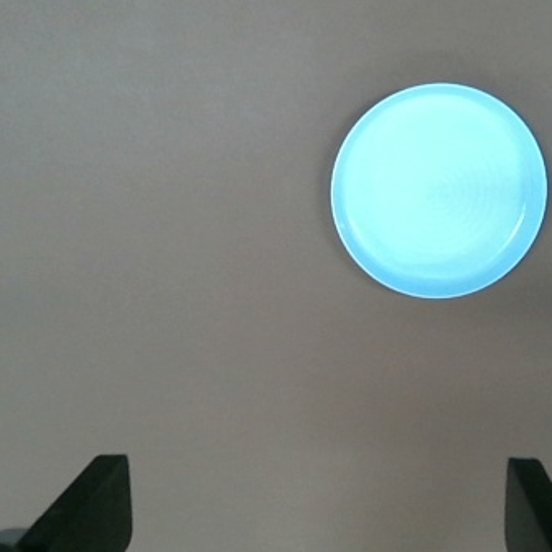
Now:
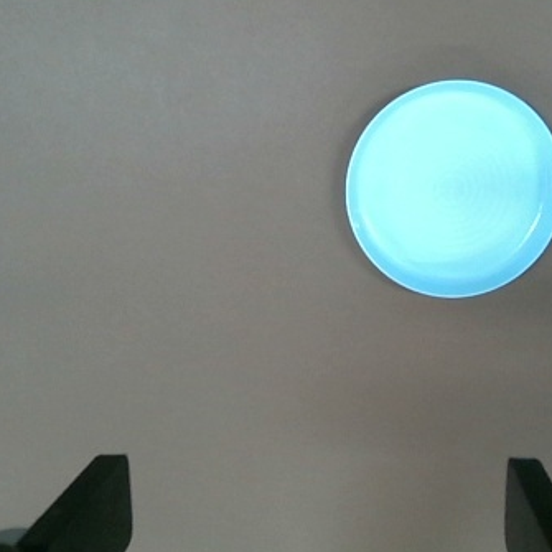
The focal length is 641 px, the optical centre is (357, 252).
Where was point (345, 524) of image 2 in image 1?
[336, 526]
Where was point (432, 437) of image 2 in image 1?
[422, 438]
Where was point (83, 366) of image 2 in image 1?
[74, 372]
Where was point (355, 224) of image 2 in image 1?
[341, 228]
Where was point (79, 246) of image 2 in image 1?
[70, 252]
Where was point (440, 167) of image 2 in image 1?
[424, 169]
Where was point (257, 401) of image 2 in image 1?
[248, 404]
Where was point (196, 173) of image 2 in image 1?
[184, 179]
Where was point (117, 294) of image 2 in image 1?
[108, 299]
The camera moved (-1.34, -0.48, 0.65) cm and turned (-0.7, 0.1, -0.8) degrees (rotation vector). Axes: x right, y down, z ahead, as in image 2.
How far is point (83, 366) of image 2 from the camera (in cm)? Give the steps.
Same point in image 1: (74, 372)
Lens distortion: small
Without the rotation = (74, 372) rotated by (0.7, -0.1, 0.8) degrees = (72, 360)
Parallax in x = 72 - 83 = -11 px
Pixels from centre = 72 - 357 = -285 px
Depth = (focal length × move right - pixels from centre × move ahead) / parallax = (641 × (-1.34) - (-285) × 0.65) / (-11) = (-858.94 - (-185.25)) / (-11) = -673.69 / (-11) = 61.2 cm
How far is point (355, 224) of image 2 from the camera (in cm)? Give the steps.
Same point in image 1: (341, 228)
Lens distortion: small
Without the rotation = (341, 228) rotated by (0.7, -0.1, 0.8) degrees = (340, 220)
Parallax in x = 340 - 355 = -15 px
Pixels from centre = 340 - 357 = -17 px
Depth = (focal length × move right - pixels from centre × move ahead) / parallax = (641 × (-1.34) - (-17) × 0.65) / (-15) = (-858.94 - (-11.05)) / (-15) = -847.89 / (-15) = 56.5 cm
